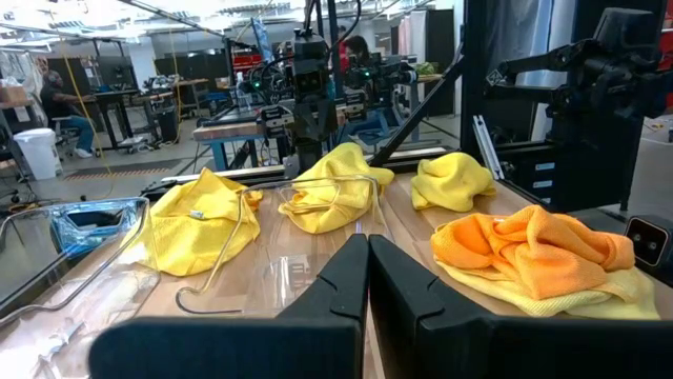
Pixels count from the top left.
1. Distance from the spot at x=440, y=18 to the spot at x=57, y=254? Use inches. Roughly is fine. Say it as you would aloud.
one hundred fifty-five inches
2. Depth estimate for the spot at x=567, y=24, please. Use inches. Roughly is fine. Say it as you would aloud.
thirty-three inches
3. Looking at this photo, what's the depth of the spot at x=297, y=113? Use inches. Roughly is fine. Say it as you would aloud.
twenty-three inches
4. Estimate the distance between the camera and the spot at x=57, y=254. Use inches. Roughly is fine. Say it as you would aloud.
twenty-one inches
5. distance camera the spot at x=589, y=155
Use inches. Roughly is fine. Say it as you would aloud.
thirty-one inches
6. Which is at less depth: the spot at x=37, y=173 or the spot at x=440, y=18?
the spot at x=440, y=18
7. Estimate, in the real 3D scene, the distance from the spot at x=297, y=113 to the spot at x=422, y=257. Use inches. Roughly is fine. Say it as you would aloud.
twelve inches
8. quick q: the spot at x=422, y=257 under 10 inches from the cam? (yes/no)
no
